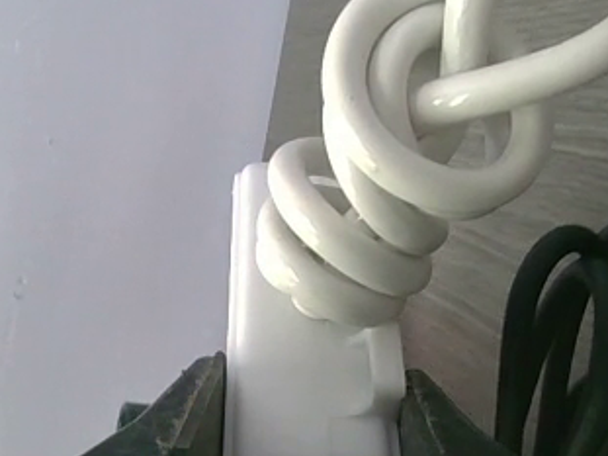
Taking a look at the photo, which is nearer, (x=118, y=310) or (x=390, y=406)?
(x=390, y=406)

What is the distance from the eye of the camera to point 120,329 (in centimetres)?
66.8

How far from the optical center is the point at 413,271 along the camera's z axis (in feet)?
0.400

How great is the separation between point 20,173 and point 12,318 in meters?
0.121

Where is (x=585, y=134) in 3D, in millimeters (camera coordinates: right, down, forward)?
(86, -28, 233)

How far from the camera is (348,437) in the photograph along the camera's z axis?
0.121 meters

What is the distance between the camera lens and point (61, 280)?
25.45 inches

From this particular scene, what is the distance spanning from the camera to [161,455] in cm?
9.3

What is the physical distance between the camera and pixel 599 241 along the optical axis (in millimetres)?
182

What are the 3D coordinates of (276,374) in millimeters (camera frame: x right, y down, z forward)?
(-5, 24, 126)

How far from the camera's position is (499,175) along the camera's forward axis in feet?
0.366

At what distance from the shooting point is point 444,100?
11.2 centimetres

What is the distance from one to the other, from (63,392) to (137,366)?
0.067 meters

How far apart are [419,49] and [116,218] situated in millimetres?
562

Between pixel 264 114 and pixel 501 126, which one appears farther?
pixel 264 114

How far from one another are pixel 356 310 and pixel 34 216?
555mm

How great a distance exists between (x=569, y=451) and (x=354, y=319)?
0.084 m

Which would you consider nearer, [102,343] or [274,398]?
[274,398]

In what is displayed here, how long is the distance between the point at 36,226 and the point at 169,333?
0.145 meters

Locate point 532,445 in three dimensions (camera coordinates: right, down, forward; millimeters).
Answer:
(67, 63, 217)

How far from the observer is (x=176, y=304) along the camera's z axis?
677 millimetres
